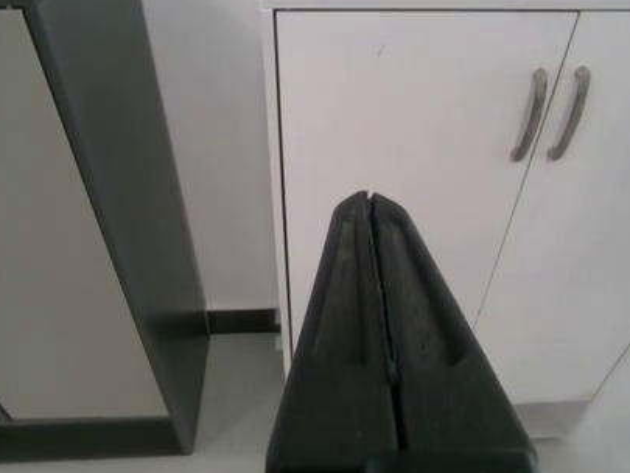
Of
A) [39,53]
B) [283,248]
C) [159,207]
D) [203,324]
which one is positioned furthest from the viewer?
[203,324]

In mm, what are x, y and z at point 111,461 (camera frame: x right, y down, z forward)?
(-348, 384, 867)

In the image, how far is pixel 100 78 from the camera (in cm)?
50.5

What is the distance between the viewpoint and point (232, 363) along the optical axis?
1.00 metres

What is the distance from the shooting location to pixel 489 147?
0.47 m

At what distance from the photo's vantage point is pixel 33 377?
0.69 m

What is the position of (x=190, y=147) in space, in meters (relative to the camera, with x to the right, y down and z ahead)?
(-0.190, -0.137, 0.776)

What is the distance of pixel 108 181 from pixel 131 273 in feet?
0.40

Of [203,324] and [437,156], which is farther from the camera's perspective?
[203,324]

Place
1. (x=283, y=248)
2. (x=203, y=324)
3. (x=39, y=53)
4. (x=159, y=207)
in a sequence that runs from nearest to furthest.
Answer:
(x=39, y=53) < (x=283, y=248) < (x=159, y=207) < (x=203, y=324)

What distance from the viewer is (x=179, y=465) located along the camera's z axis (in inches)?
34.03

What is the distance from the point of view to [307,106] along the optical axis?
0.44m

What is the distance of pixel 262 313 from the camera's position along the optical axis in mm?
1029

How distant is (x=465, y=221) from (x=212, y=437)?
62.6 centimetres

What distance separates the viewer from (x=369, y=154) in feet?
1.56

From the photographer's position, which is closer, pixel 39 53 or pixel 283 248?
pixel 39 53

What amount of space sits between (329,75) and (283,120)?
5.7 cm

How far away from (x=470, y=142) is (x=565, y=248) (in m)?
0.20

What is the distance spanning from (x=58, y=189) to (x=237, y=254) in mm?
456

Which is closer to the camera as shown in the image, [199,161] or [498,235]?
[498,235]

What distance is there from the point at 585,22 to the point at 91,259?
52.7 cm

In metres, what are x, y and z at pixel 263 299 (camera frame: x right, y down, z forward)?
(-0.102, 0.126, 1.013)

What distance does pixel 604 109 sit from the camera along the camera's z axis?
45.4cm
